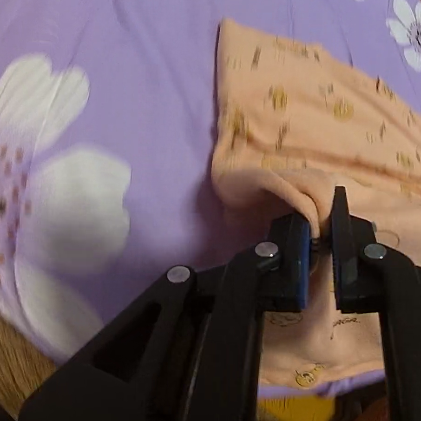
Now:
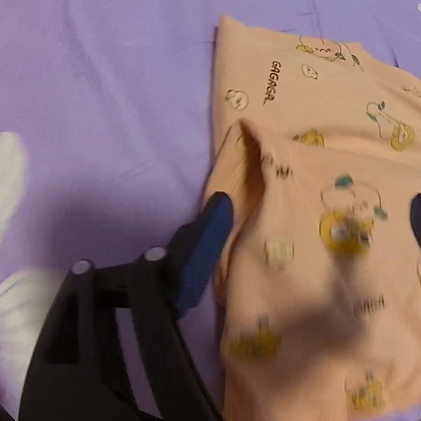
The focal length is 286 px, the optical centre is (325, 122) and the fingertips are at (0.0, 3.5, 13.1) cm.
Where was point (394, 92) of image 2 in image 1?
[343, 82]
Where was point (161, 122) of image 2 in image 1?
[184, 81]
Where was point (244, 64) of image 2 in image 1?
[236, 50]
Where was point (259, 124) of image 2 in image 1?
[244, 86]
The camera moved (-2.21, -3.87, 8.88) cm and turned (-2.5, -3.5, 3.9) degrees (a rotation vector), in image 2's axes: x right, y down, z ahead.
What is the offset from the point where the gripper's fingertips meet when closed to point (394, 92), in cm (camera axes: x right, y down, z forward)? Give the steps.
Match in image 1: (343, 82)
Lens distortion: small
With the camera's turn undone = (343, 82) rotated by (2.5, 3.5, -3.9) degrees = (358, 67)
Shift in x = 358 − 394 = -36 px
Pixels from centre = 358 − 325 = 33 px
Depth = (focal length × move right − pixels from centre × move ahead) / shift = (286 × (-2.21) − 33 × 8.88) / (-36) = (-632.06 − 293.04) / (-36) = -925.1 / (-36) = 25.7 cm
Right of the camera ≈ 6.4 cm
Down from the camera ≈ -2.8 cm
From the fingertips = (right, down, depth) − fingertips = (6.4, -2.8, 25.7) − (0.0, 3.5, 13.1) = (6.4, -6.3, 12.6) cm
Between the fingers? no
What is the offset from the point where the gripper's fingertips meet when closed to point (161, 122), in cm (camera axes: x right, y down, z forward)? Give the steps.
Match in image 1: (184, 81)
Lens distortion: too large to triangulate
Estimated depth ≈ 13.6 cm
Right of the camera ≈ -8.8 cm
Down from the camera ≈ 0.0 cm
From the fingertips = (right, down, depth) − fingertips = (-8.8, 0.0, 13.6) − (0.0, 3.5, 13.1) = (-8.8, -3.5, 0.5) cm
Between the fingers? no
